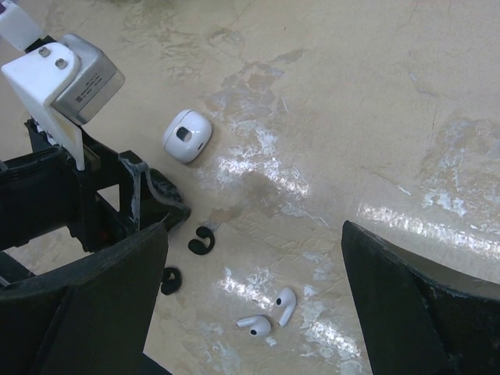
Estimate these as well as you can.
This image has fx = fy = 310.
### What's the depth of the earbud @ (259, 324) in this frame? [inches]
10.0 inches

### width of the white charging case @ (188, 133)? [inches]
1.7 inches

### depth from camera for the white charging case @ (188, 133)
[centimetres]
30.8 centimetres

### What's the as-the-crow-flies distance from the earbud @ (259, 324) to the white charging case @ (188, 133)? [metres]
0.191 metres

